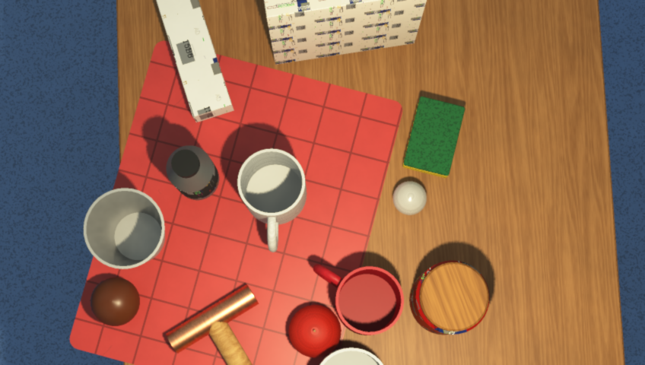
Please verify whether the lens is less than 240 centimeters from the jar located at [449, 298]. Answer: Yes
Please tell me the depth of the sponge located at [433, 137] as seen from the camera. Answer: Judging by eye, the sponge located at [433, 137] is 143 centimeters from the camera.
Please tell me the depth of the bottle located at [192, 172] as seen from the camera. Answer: The distance between the camera and the bottle located at [192, 172] comes out to 131 centimeters.
